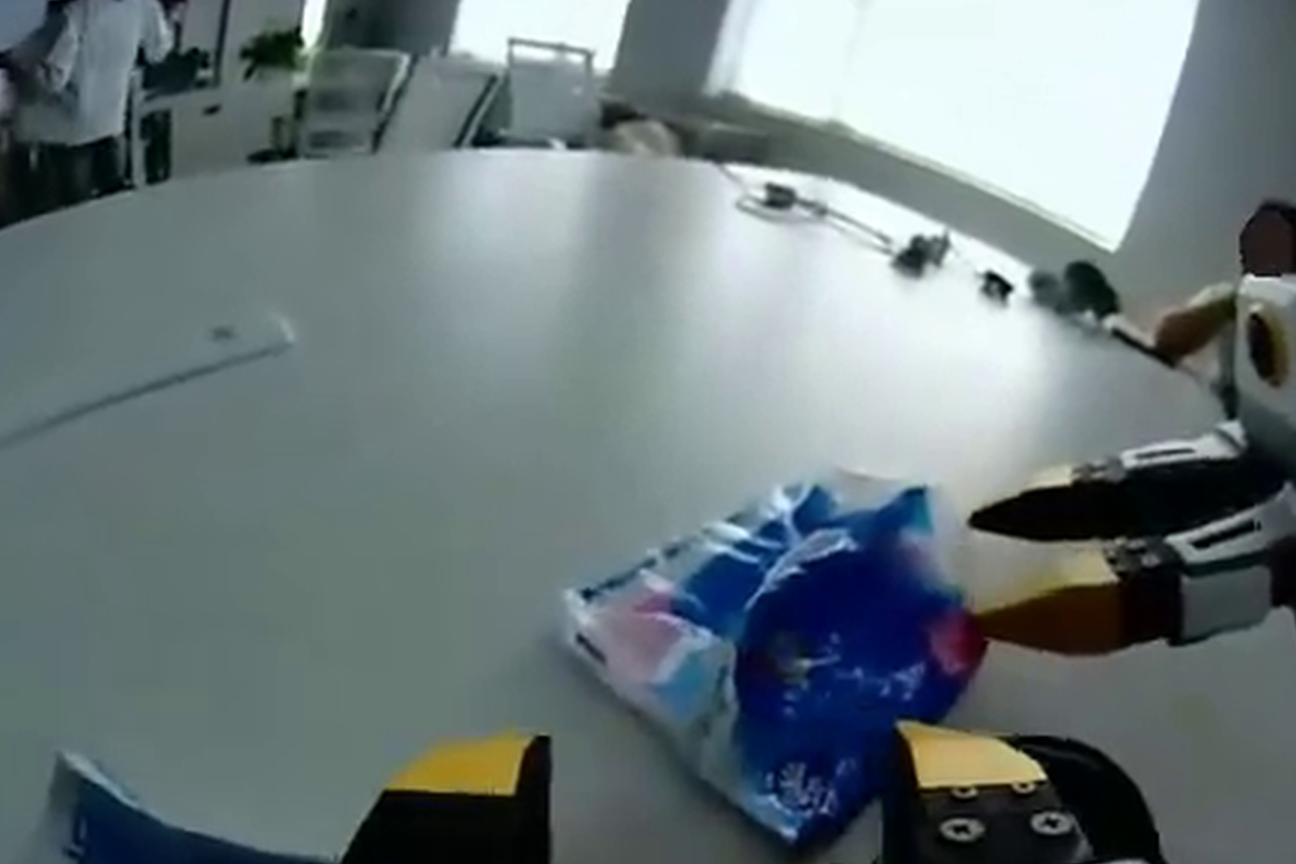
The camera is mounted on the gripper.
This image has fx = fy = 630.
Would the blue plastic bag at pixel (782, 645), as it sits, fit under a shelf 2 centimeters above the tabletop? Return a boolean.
False
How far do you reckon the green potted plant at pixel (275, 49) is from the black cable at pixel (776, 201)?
298.5 centimeters
